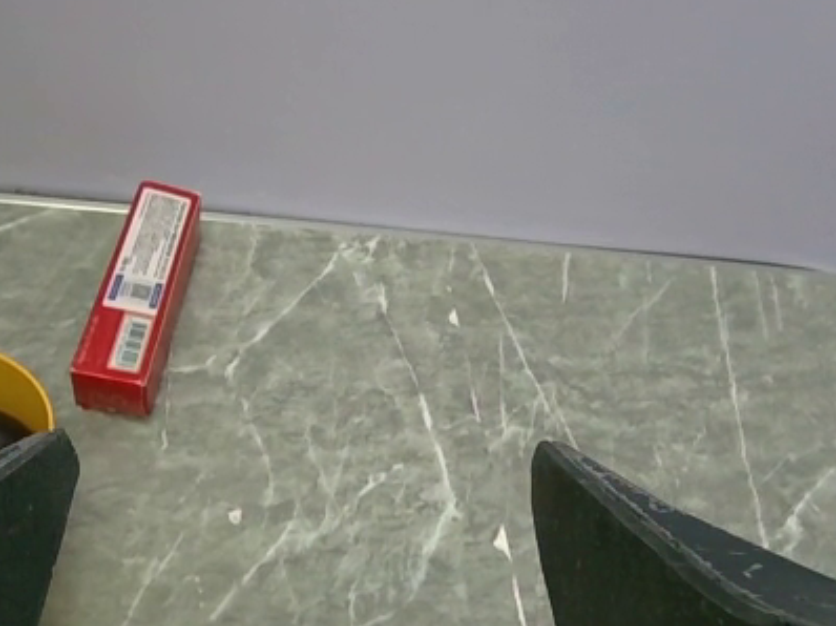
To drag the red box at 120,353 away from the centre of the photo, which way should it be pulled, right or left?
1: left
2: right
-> 1
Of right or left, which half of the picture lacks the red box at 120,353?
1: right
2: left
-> 1
